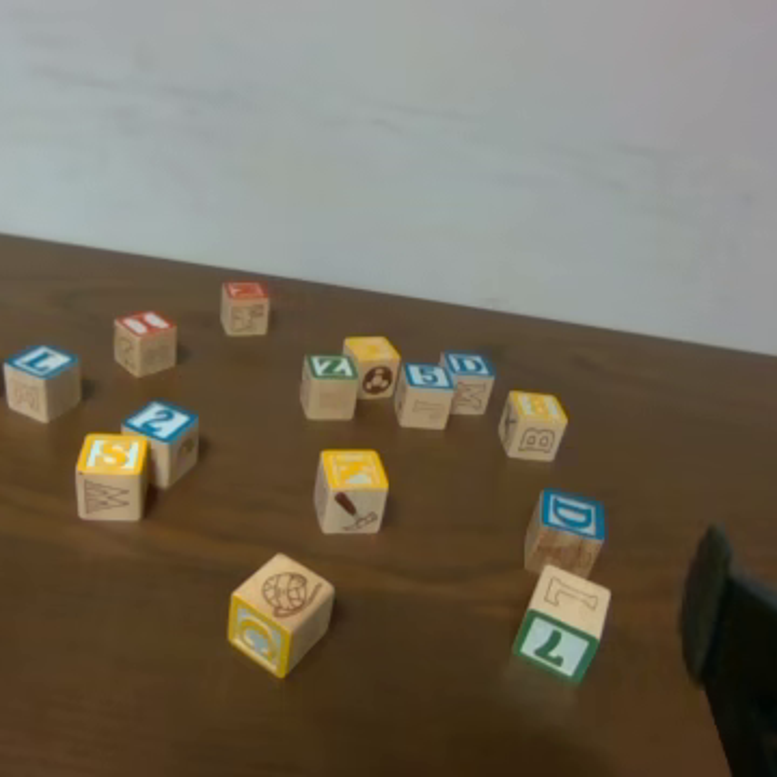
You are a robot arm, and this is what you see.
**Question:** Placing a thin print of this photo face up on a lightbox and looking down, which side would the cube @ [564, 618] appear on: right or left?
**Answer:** right

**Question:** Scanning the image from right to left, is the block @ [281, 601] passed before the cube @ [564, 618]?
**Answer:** no

